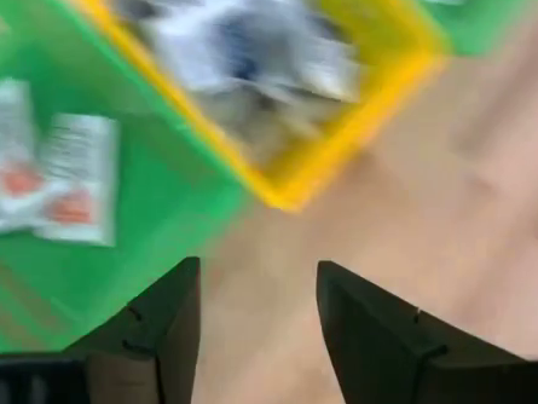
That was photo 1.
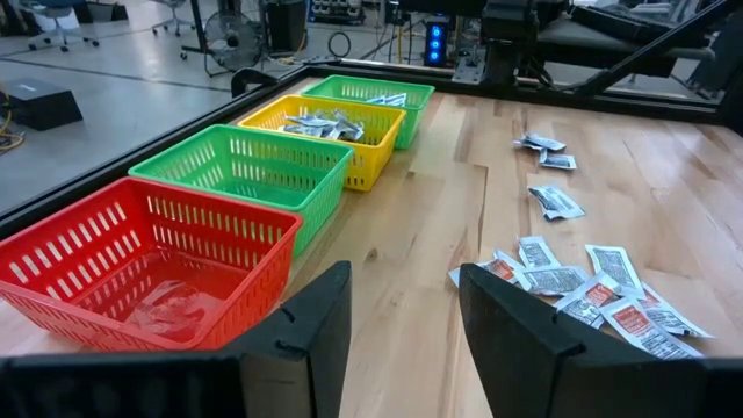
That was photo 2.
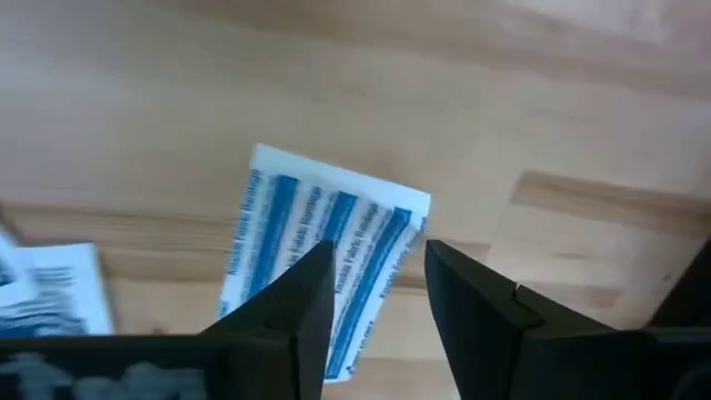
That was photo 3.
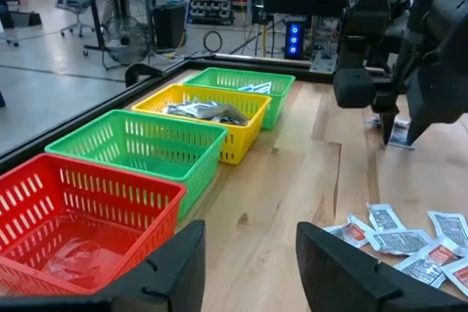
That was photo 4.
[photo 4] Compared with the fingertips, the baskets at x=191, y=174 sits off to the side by 1.7 inches to the left.
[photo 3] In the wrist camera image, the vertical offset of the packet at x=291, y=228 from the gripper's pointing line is 0.3 inches up.
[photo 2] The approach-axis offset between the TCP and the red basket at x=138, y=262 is 6.8 inches.
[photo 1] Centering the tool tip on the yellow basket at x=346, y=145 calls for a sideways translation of 1.7 inches to the right.
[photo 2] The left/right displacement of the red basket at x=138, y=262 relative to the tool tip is 7.9 inches to the left.
